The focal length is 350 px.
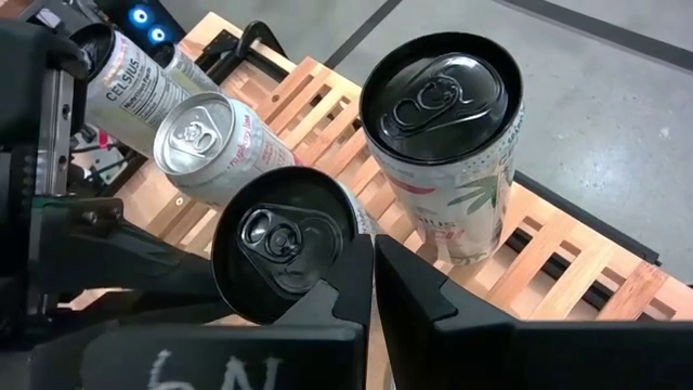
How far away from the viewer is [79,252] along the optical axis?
0.119 meters

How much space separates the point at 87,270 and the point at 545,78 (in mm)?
1563

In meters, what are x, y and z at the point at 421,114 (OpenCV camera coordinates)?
(0.027, -0.027, 0.121)

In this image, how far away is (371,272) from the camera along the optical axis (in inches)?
3.10

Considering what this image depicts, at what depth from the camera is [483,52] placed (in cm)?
12.0

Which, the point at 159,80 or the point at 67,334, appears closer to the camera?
the point at 67,334

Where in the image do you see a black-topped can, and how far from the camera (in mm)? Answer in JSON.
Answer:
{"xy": [284, 248], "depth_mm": 120}

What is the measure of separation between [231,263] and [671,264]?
133.0cm

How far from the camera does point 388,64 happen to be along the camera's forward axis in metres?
0.133

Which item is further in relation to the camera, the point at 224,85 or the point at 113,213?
the point at 224,85

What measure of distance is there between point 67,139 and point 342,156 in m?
0.201

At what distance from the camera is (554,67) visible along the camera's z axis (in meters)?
1.343

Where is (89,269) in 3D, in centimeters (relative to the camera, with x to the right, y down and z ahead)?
(-8.9, 2.7, 12.2)

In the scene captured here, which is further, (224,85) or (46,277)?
(224,85)

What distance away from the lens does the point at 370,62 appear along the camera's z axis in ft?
5.363

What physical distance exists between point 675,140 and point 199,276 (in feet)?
4.940

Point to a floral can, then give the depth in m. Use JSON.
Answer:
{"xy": [449, 141], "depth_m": 0.114}

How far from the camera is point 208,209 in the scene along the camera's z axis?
1.090ft

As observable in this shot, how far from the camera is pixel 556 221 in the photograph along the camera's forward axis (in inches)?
9.19
